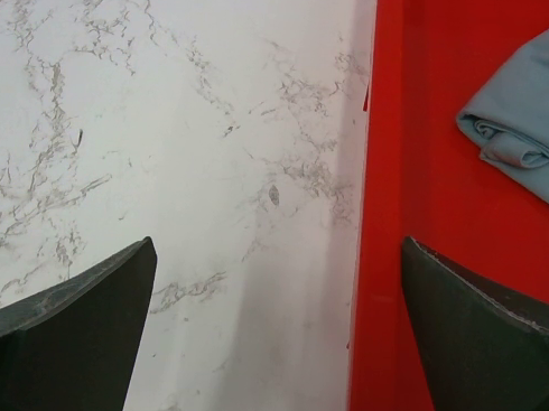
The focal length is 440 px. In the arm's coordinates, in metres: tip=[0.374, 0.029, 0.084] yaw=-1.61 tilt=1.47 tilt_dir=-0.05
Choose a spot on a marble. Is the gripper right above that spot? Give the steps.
Marble: at (135, 80)
Spot straight below the gripper: (272, 324)
Gap right in the image ≈ -0.093 m
Gap up in the image ≈ 0.165 m
Image right, in the arm's axes = (cos(yaw), sin(yaw)) = (cos(-1.61), sin(-1.61)) = (-0.039, -0.999)
Image up, in the arm's axes = (-sin(yaw), cos(yaw)) = (0.999, -0.039)
Move = gap right × image right + gap up × image up = -0.093 × (-0.039, -0.999) + 0.165 × (0.999, -0.039) = (0.168, 0.086) m
New position = tip + move = (0.374, 0.029) + (0.168, 0.086) = (0.542, 0.115) m
Length of the move = √(0.168² + 0.086²) = 0.189 m
Lined up (within 0.02 m)? 0.189 ≥ 0.02, so no
